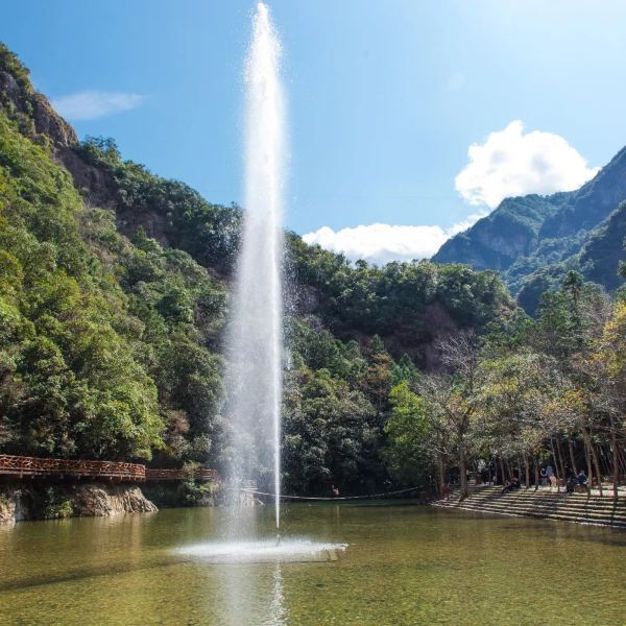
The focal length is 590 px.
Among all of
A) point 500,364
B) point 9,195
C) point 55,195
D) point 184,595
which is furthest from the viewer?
point 55,195

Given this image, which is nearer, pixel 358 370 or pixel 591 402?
pixel 591 402

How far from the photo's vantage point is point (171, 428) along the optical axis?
45.8 metres

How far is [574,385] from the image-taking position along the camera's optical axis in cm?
2688

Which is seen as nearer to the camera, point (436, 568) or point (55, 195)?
point (436, 568)

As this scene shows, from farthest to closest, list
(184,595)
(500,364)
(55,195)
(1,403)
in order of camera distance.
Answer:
(55,195) > (500,364) > (1,403) > (184,595)

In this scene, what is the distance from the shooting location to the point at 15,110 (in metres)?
77.4

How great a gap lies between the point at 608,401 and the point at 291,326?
178 ft

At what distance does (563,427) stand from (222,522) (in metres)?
15.7

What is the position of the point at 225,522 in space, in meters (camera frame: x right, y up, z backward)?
(-4.08, -9.80, -27.66)

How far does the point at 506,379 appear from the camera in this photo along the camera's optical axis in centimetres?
3234

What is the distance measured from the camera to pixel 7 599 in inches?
376

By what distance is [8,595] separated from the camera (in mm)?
9867

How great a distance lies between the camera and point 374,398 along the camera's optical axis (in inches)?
2547

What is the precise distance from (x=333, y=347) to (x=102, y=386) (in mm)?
39637

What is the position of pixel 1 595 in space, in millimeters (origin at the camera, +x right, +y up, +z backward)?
(-5211, -4722, -9875)

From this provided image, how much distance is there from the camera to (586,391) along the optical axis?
21938 mm

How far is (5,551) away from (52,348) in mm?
15343

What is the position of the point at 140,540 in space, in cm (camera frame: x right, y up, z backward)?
(-541, -715, -1850)

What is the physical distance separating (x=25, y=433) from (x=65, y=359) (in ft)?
14.8

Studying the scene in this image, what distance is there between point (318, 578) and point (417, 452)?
3216 centimetres

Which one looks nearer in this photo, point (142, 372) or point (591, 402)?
point (591, 402)

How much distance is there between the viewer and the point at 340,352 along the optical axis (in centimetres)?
7388
